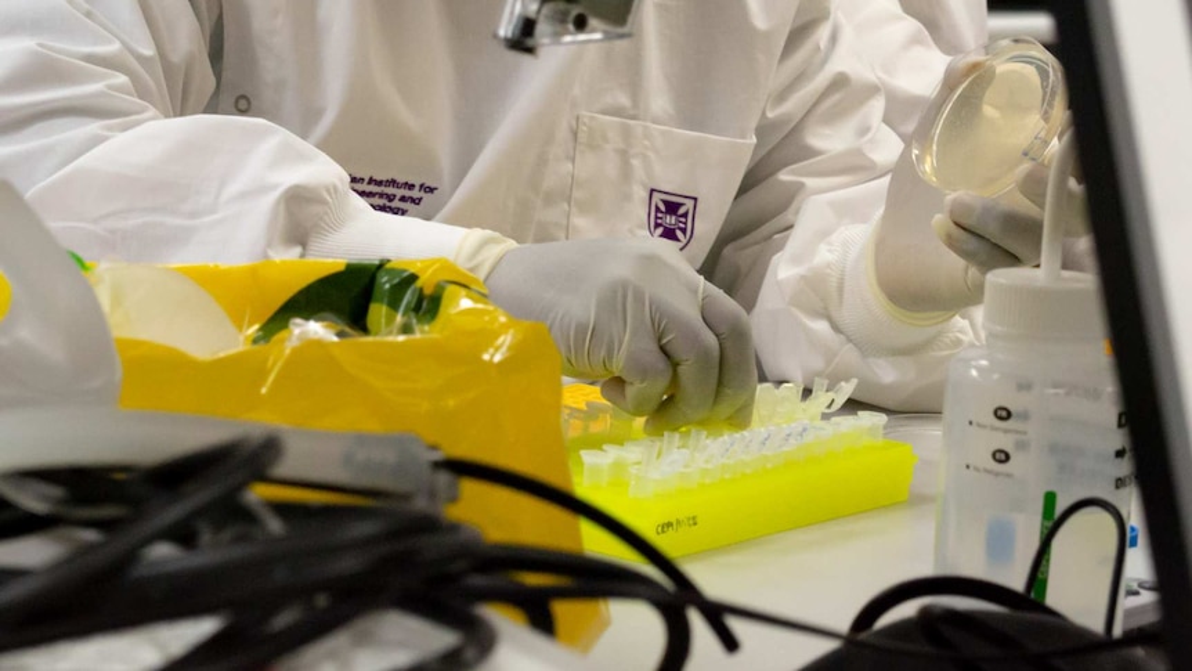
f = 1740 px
Question: What's the camera depth reading for the plastic wash bottle?
Answer: 668 millimetres

Question: the point at (826, 522) further from lens than the point at (267, 385)
(Y/N)
Answer: Y

Question: Let me know the depth of the white latex glove at (635, 325).
Answer: 984 millimetres

Question: Check whether the distance from the camera to the clear petri dish at (992, 119) is below 2000 millimetres. (Y/N)
Answer: Y

Question: Is the point at (349, 86) in excess of 700 millimetres from the lens? (Y/N)
Answer: Y

Question: camera to the point at (433, 288) distance pls
Answer: 712 millimetres

